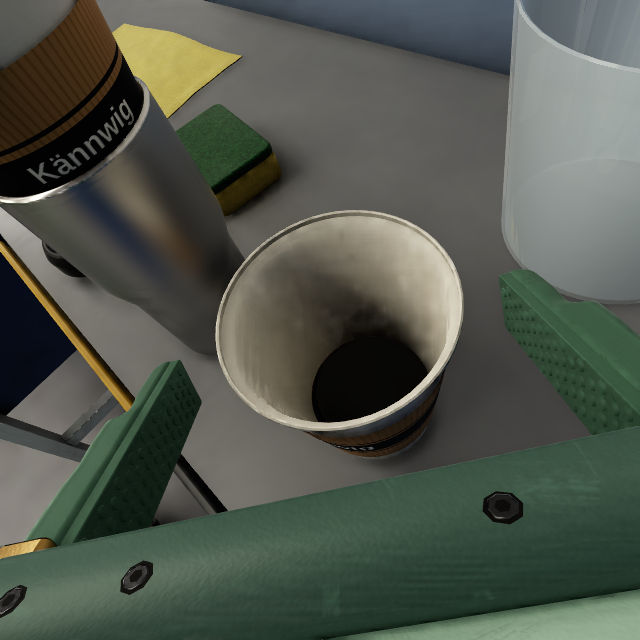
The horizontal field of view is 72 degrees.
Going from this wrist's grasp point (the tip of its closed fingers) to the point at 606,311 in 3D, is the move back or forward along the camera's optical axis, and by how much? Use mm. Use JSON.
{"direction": "back", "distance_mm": 47}

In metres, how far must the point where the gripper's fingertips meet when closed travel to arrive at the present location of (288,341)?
0.06

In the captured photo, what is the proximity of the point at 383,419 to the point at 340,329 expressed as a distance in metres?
0.11

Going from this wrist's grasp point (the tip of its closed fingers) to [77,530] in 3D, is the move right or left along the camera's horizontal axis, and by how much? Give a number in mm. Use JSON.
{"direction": "left", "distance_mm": 58}

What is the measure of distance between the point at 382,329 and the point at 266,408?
0.346 feet

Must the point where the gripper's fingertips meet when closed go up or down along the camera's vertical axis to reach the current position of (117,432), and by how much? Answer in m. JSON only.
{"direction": "down", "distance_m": 0.023}

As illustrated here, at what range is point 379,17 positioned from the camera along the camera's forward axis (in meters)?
0.40

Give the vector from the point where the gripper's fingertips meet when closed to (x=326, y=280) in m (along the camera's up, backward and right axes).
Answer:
(0.027, -0.054, -0.003)

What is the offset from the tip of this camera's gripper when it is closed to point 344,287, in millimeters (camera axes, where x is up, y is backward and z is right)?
(24, -59, 5)

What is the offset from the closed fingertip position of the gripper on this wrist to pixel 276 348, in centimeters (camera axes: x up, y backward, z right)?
(-0.5, -5.1, -2.7)

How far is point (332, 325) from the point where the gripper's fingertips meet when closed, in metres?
0.08

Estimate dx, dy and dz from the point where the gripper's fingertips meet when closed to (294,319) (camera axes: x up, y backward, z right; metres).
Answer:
(0.008, -0.059, -0.019)

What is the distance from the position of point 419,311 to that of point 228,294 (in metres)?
0.09

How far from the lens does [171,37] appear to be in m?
0.54

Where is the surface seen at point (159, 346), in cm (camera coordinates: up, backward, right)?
(-1.9, -31.2, -11.4)

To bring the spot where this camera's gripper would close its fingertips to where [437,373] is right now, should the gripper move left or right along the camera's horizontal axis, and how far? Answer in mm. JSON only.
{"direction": "right", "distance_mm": 30}

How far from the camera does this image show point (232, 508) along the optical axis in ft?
0.80

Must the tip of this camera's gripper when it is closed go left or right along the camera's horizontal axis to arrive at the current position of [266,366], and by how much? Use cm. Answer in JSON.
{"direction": "left", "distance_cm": 3.0}

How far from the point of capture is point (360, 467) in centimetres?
23.6

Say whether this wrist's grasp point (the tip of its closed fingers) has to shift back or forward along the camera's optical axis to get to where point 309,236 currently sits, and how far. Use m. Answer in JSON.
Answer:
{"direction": "forward", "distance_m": 0.032}
